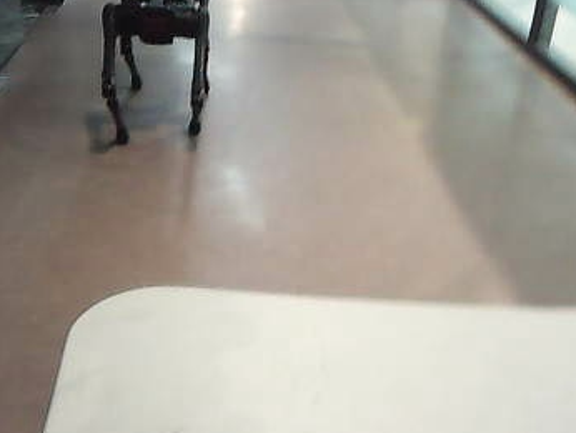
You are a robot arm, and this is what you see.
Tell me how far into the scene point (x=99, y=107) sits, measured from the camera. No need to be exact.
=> 9 feet
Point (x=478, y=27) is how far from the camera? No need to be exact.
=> 13 feet
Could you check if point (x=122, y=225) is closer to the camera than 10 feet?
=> yes
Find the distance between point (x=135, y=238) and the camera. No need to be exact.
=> 6 feet
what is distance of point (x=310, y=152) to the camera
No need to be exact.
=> 8 feet
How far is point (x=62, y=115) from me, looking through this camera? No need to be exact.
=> 9 feet
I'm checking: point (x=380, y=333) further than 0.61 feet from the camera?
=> yes
